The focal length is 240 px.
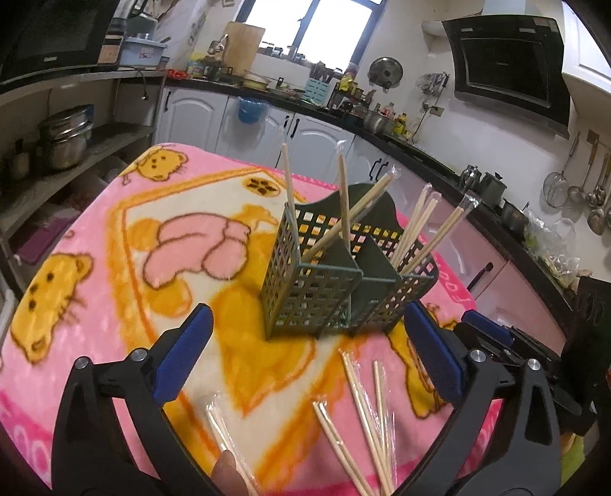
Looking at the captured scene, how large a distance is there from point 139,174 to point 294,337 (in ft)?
1.417

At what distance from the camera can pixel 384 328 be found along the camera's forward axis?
0.292m

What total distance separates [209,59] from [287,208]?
1679mm

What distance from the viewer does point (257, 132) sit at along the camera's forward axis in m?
1.283

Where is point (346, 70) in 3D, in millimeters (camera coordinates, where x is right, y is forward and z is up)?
(352, 1565, 1443)

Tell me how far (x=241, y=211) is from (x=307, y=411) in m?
0.334

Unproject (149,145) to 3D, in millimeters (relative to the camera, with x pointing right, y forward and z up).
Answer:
(-968, 1145, 608)

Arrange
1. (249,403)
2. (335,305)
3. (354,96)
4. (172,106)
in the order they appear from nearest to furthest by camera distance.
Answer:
1. (249,403)
2. (335,305)
3. (172,106)
4. (354,96)

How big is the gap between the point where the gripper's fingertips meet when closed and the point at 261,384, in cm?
11.8

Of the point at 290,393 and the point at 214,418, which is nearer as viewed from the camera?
the point at 214,418

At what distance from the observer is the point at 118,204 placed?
0.295 metres

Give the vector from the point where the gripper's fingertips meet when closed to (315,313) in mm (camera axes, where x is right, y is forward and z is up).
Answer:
(11, 95, -35)

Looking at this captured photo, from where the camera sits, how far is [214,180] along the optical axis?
0.467 metres

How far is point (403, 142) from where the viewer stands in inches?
39.46

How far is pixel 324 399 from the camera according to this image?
192 mm

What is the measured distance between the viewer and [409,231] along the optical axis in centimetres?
27.4

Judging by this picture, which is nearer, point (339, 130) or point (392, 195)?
point (392, 195)

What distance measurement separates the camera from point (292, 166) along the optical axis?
145.5 cm

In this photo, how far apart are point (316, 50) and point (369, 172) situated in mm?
1304

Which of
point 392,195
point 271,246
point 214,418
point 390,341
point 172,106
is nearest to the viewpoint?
point 214,418

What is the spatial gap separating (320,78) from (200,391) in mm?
2032

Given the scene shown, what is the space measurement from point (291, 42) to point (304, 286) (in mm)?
2079

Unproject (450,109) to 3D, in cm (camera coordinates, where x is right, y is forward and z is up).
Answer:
(103.9, 124.3, 95.5)

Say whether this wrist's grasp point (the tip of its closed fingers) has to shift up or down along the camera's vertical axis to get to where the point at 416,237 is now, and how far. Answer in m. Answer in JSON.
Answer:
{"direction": "up", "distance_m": 0.042}

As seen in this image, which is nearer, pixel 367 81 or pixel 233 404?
pixel 233 404

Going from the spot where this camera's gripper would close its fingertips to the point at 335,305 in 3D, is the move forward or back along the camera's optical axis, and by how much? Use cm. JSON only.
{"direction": "forward", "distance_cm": 9.3}

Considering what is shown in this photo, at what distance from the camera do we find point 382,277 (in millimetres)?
237
